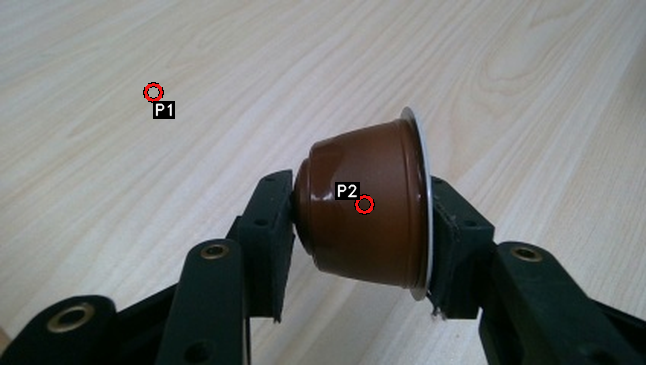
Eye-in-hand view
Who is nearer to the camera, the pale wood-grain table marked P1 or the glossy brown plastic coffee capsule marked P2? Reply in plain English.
Pretty sure it's the glossy brown plastic coffee capsule.

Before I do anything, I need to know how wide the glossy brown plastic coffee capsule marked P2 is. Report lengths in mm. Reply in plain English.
Something like 36 mm.

